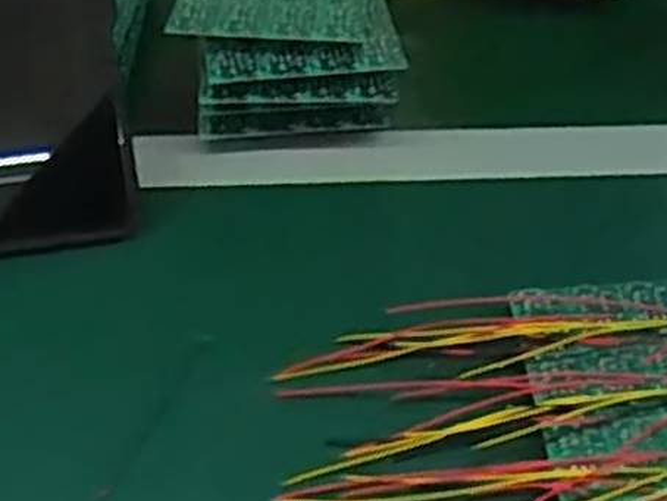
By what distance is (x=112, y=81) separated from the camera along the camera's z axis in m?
0.484

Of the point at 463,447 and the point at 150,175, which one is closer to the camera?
the point at 463,447

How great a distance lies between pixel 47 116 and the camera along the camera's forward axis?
1.592 ft

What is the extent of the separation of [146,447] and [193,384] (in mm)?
38

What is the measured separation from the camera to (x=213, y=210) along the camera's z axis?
20.47 inches

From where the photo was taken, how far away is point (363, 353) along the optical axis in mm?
460

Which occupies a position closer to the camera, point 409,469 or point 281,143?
point 409,469

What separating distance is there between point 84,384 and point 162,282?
0.064 meters

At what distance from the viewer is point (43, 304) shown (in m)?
0.479

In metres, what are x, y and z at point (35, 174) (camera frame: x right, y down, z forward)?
(-0.143, -0.037, 0.490)

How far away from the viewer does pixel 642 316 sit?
0.460m

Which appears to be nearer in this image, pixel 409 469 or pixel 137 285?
pixel 409 469

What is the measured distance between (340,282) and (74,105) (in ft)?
0.523

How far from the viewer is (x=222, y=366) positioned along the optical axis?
0.471 meters

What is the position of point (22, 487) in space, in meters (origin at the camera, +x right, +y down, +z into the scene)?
(-0.125, 0.094, 0.424)

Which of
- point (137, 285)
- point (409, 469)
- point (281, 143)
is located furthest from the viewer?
point (281, 143)

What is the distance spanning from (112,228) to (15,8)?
0.115 meters

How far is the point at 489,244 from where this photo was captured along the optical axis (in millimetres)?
535

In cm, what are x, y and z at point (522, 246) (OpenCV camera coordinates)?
(10.0, -0.3, 53.3)

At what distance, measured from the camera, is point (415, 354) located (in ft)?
1.495

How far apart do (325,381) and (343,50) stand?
17.9 cm

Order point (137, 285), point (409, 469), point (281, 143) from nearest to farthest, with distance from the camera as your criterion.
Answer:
point (409, 469) → point (137, 285) → point (281, 143)

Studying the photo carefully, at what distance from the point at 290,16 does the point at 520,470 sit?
26.1 centimetres
